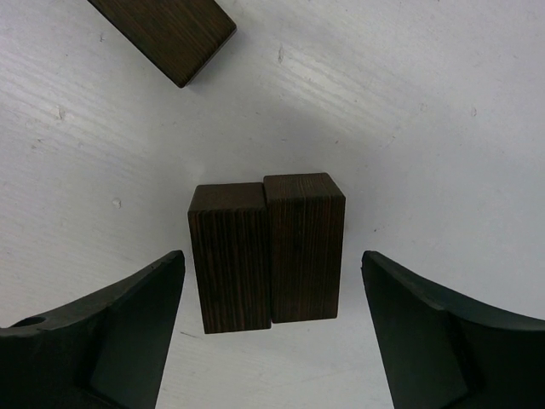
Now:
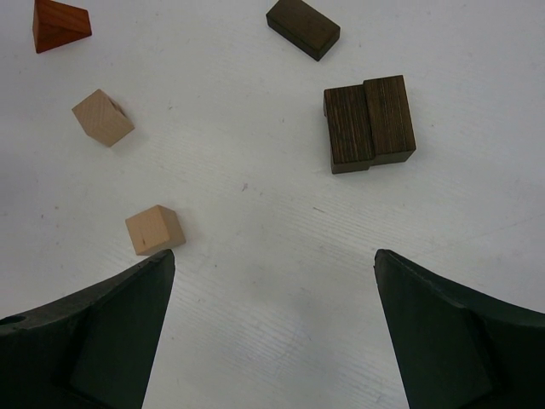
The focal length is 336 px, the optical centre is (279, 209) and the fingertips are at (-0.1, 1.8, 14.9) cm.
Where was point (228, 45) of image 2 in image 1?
out of view
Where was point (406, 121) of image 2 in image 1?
[332, 279]
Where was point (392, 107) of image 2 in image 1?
[310, 257]
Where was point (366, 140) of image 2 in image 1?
[261, 304]
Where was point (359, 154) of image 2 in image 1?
[247, 323]
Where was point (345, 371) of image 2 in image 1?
out of view
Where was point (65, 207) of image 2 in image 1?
out of view
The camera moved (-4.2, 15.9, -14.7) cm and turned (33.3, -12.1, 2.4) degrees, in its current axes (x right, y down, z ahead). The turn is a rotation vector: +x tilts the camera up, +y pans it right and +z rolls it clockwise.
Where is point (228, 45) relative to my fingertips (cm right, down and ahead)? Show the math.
In image 1: out of view, so can't triangulate
Depth by eye ≈ 30.1 cm
Right of the camera = (x - centre x) × depth / focal length = (228 - 279) × 30.1 / 336 = -4.6 cm
Down from the camera = (y - centre y) × depth / focal length = (45 - 209) × 30.1 / 336 = -14.7 cm
Offset = (right, down, depth) - fingertips = (-4.6, -14.7, 30.1) - (-0.1, 1.8, 14.9) = (-4.5, -16.5, 15.2) cm
Would the fingertips close on that exact spot? no
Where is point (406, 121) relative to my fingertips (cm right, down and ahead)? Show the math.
In image 1: (332, 279)
Lens distortion: small
Corrected for the turn = (332, 279) rotated by (-33.3, 12.1, -2.4) degrees = (459, 559)
Disparity in y = 559 - 121 = 438 px
Pixels from centre = 559 - 209 = 350 px
Depth = (focal length × move down - pixels from centre × move ahead) / disparity = (336 × 15.9 - 350 × (-14.7)) / 438 = (5342.4 - (-5145)) / 438 = 10487.4 / 438 = 23.9 cm
Right of the camera ≈ 9.2 cm
Down from the camera ≈ -6.4 cm
Offset = (right, down, depth) - fingertips = (9.2, -6.4, 23.9) - (-0.1, 1.8, 14.9) = (9.3, -8.2, 9.0) cm
Would the fingertips close on that exact spot? no
